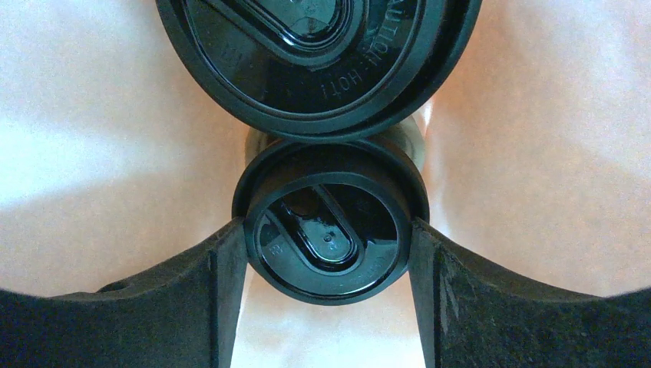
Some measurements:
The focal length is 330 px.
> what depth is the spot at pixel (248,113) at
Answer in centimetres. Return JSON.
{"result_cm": 12}
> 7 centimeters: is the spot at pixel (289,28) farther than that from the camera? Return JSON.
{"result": true}
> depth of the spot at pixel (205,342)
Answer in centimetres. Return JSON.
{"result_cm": 9}
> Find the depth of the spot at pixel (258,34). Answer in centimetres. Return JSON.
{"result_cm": 11}
